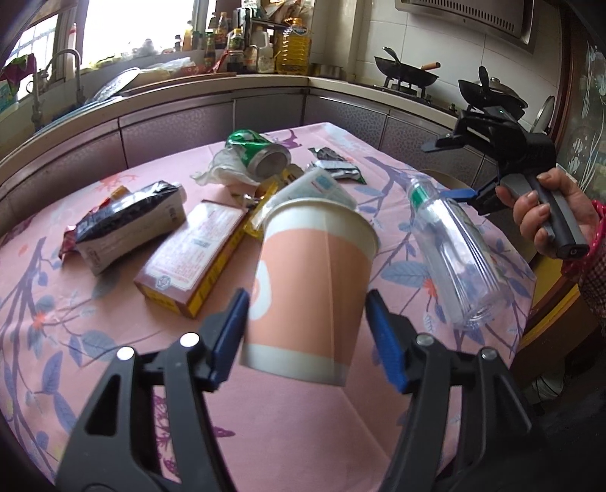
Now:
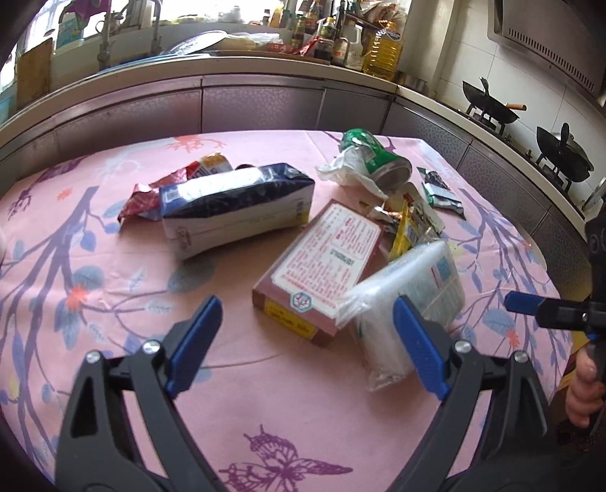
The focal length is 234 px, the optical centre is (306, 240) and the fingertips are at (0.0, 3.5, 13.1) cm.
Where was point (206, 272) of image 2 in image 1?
[115, 279]
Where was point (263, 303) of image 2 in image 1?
[144, 291]
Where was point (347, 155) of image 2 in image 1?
[219, 158]
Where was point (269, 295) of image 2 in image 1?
[142, 282]
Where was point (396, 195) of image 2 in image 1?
[270, 179]
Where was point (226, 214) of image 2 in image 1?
[116, 231]
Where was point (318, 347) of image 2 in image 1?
[190, 320]
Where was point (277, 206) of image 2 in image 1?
[152, 216]
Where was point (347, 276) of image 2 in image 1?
[202, 256]
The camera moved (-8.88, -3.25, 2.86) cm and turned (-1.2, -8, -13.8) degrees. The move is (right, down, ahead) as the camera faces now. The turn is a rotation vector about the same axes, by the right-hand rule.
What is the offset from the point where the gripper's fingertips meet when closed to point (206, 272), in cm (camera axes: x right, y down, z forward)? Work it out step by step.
In image 1: (115, 279)
Lens distortion: too large to triangulate
Depth ≈ 16.7 cm
Right of the camera ≈ -7.7 cm
Down from the camera ≈ 2.5 cm
Offset = (right, down, depth) − fingertips = (-7.7, 2.5, 16.7) − (0.0, 3.5, 13.1) = (-7.7, -1.0, 3.6) cm
Between the fingers? no
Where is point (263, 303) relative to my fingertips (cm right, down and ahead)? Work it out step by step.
In image 1: (144, 291)
Lens distortion: too large to triangulate
Depth ≈ 14.6 cm
Right of the camera ≈ -2.8 cm
Down from the camera ≈ 4.1 cm
Offset = (right, down, depth) − fingertips = (-2.8, 4.1, 14.6) − (0.0, 3.5, 13.1) = (-2.8, 0.6, 1.5) cm
Between the fingers? maybe
